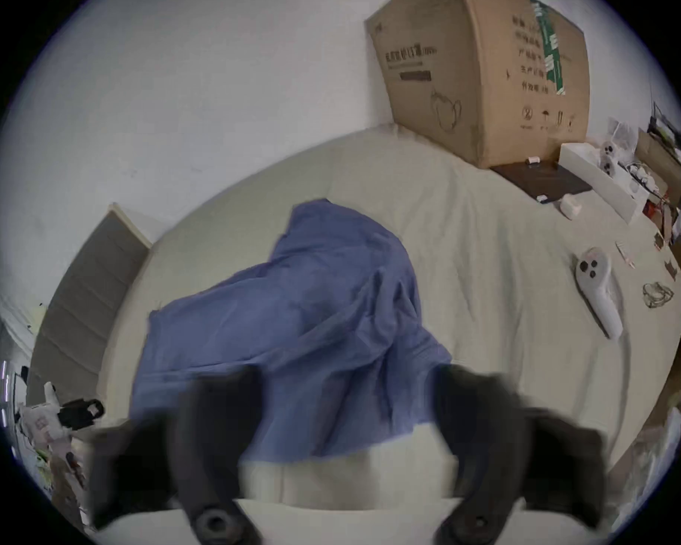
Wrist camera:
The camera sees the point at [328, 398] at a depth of 17.7 cm.
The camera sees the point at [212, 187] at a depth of 86.0 cm.
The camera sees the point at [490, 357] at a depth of 17.2 cm.
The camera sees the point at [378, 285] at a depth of 24.4 cm.
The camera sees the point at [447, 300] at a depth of 22.9 cm.
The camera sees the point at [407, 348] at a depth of 19.5 cm.
